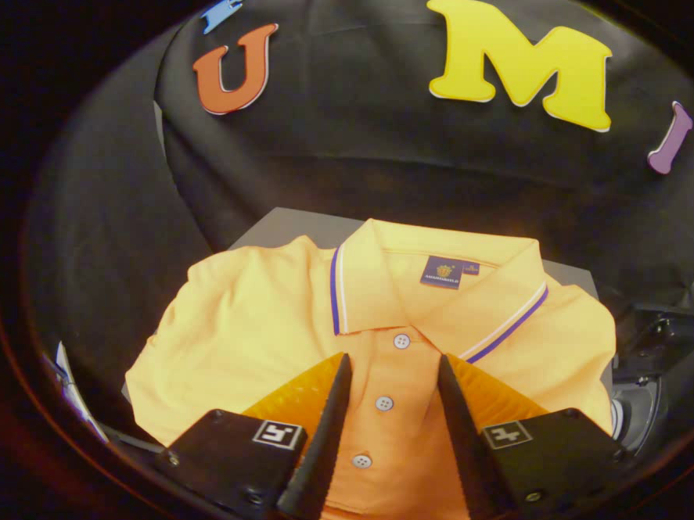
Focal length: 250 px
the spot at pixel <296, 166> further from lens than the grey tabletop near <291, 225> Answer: yes
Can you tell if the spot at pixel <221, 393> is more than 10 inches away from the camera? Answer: no
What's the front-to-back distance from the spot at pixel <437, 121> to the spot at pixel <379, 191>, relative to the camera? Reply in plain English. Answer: Roughly 7.0 inches farther from the camera.
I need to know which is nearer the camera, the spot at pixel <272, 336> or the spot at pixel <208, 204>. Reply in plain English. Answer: Going with the spot at pixel <272, 336>.
